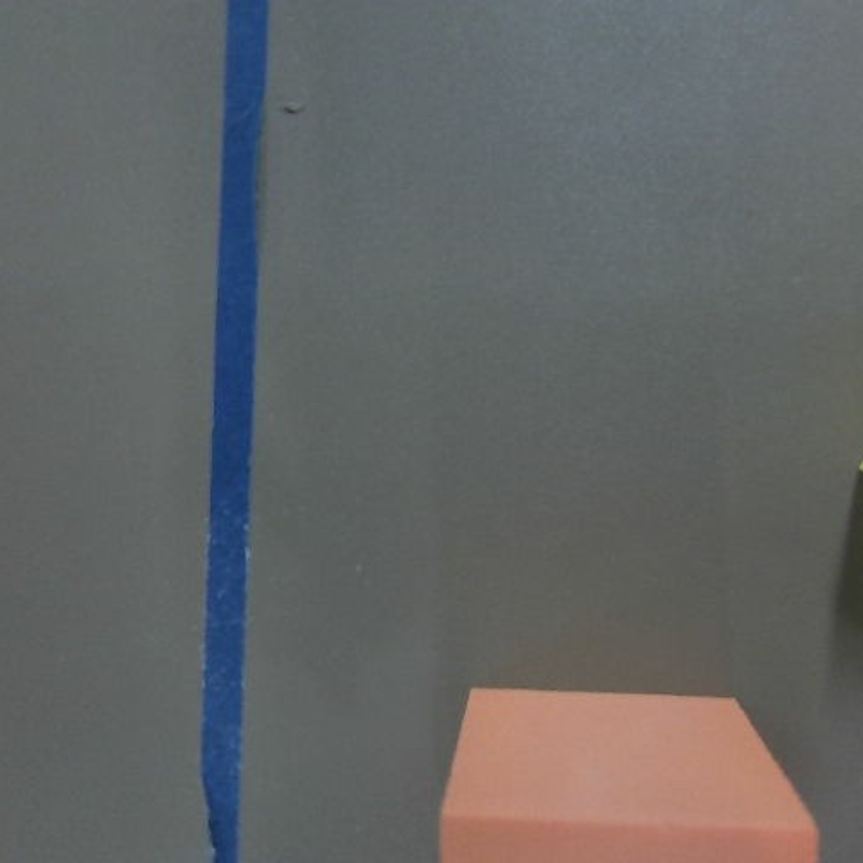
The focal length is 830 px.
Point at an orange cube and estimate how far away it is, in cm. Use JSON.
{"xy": [563, 777], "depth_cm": 15.2}
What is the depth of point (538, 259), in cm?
19.5
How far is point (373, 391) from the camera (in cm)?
19.8
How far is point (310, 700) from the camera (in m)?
0.201
